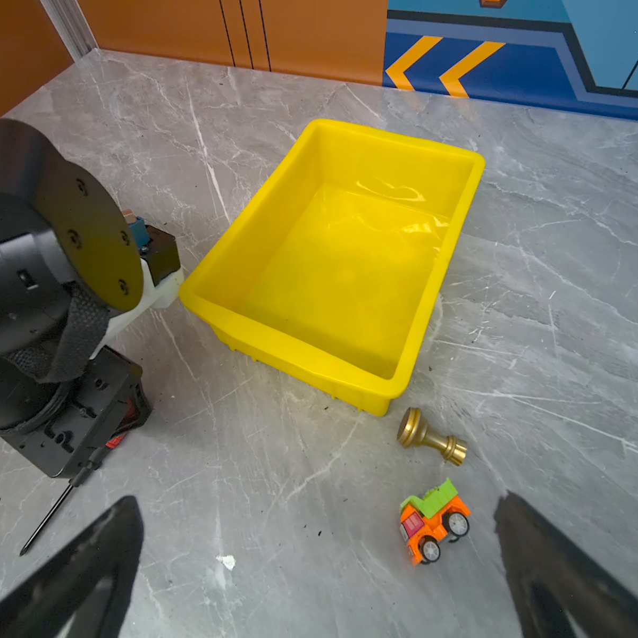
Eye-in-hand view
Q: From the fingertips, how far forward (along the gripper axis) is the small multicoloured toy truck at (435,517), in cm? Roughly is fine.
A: 8
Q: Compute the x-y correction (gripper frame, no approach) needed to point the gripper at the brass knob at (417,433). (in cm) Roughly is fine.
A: right 7, then down 10
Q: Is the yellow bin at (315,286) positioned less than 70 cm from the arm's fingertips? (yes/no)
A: yes
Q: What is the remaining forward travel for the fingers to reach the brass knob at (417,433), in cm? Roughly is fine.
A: 12
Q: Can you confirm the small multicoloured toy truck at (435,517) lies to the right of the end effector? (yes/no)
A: yes
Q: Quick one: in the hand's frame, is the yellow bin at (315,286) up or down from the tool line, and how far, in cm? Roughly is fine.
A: down 5
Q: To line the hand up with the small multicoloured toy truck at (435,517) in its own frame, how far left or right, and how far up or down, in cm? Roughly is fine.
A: right 7, then down 12
